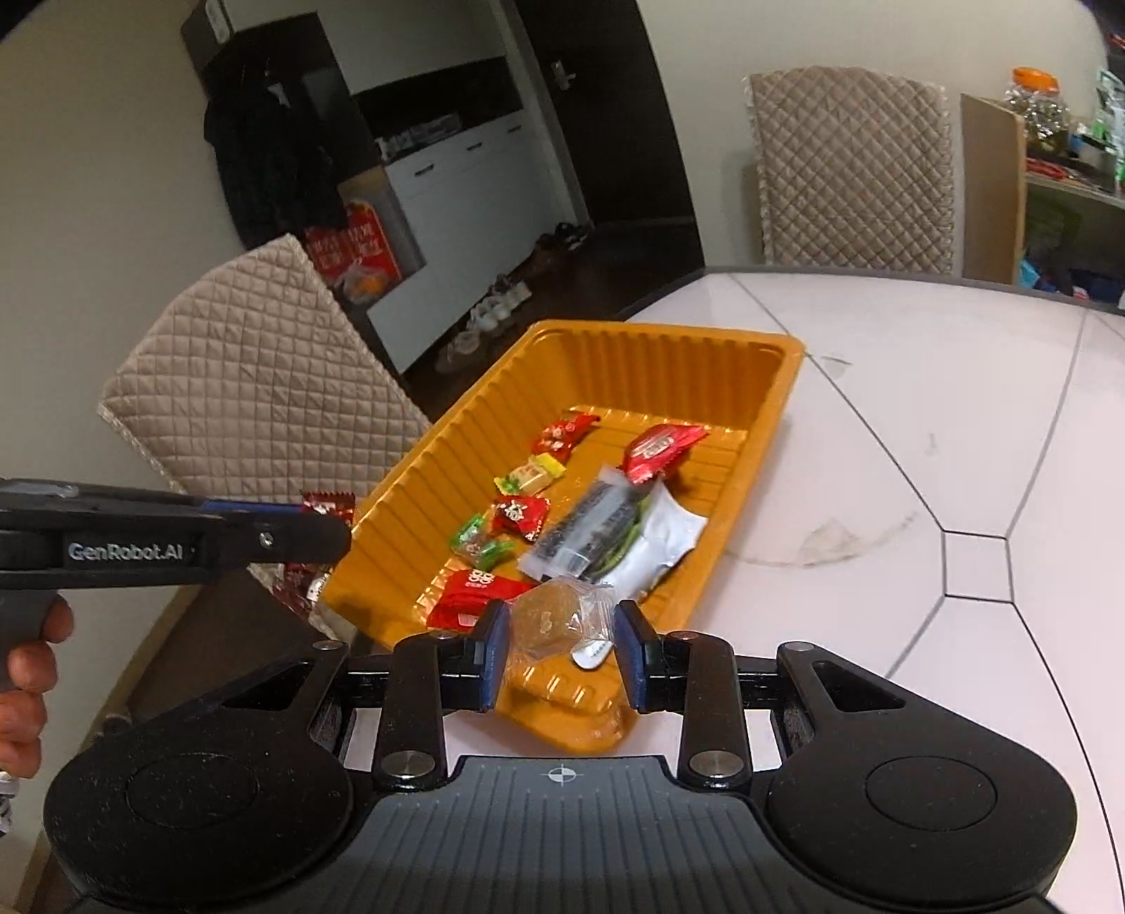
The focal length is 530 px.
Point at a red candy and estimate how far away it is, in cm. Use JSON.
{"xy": [654, 452], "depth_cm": 29.7}
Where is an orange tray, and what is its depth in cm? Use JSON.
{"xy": [638, 375], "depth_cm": 37.7}
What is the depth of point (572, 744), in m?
0.172
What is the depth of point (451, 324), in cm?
227.3
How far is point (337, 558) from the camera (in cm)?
17.8
